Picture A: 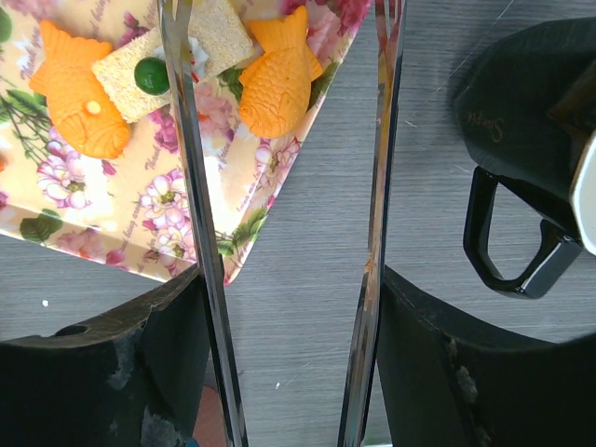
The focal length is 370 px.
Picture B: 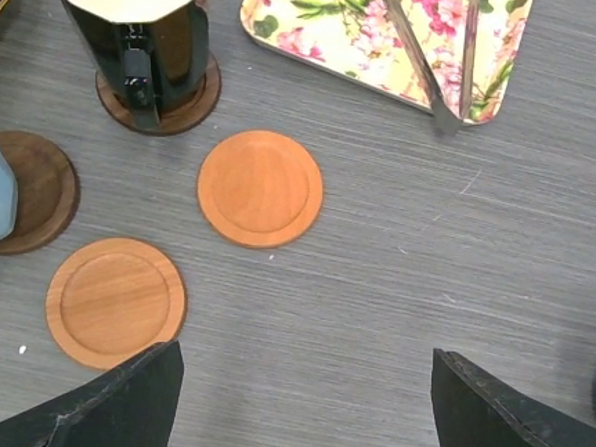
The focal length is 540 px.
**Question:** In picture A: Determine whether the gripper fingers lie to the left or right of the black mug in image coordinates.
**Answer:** left

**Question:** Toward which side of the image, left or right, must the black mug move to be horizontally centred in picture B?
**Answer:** right

